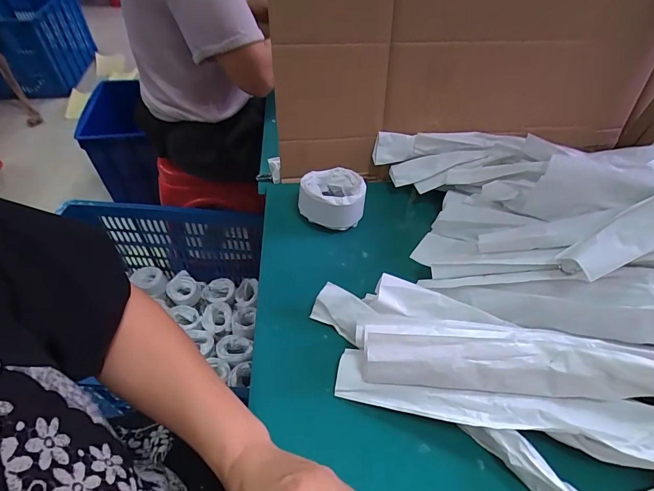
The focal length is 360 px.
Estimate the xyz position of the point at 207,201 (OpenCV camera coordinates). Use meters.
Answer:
(-0.356, -0.131, 1.076)

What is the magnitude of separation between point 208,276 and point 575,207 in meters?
1.071

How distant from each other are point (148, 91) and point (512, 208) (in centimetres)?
83.6

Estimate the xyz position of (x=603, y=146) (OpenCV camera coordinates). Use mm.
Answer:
(478, -172, 626)

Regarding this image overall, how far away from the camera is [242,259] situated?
4.062ft

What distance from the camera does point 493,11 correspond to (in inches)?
20.31

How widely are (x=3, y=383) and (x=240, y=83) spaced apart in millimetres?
691

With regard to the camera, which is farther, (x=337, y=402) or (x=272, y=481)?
(x=337, y=402)

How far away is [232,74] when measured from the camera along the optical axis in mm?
724

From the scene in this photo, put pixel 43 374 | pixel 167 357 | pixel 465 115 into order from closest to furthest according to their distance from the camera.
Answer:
pixel 43 374 < pixel 167 357 < pixel 465 115

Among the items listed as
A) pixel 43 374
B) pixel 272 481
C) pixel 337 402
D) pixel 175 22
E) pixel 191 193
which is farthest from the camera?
pixel 191 193

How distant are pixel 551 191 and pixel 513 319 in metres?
0.160

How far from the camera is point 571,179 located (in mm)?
426

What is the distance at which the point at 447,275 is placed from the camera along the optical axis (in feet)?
1.479

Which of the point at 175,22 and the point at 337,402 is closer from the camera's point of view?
the point at 337,402

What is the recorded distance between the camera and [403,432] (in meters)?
0.364

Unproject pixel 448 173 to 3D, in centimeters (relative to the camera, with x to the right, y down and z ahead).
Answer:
(18.5, -11.0, 55.1)

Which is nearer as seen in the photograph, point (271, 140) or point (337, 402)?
point (337, 402)

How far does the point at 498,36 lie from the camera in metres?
0.563

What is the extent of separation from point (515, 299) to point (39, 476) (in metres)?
0.417

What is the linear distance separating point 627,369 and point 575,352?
40mm

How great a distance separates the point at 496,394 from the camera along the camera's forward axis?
0.350m

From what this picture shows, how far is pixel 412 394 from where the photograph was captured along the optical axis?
1.195 feet
